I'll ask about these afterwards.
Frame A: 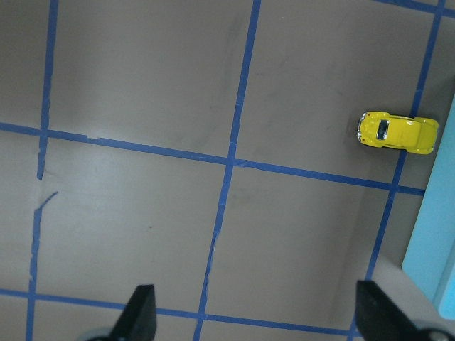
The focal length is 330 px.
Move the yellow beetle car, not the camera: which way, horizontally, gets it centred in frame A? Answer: left
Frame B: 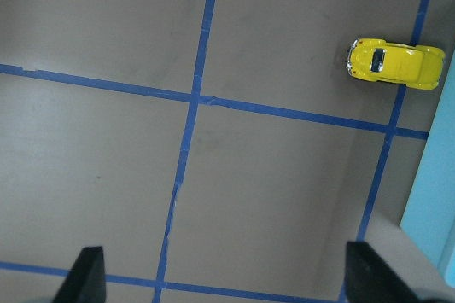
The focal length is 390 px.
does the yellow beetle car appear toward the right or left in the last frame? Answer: right
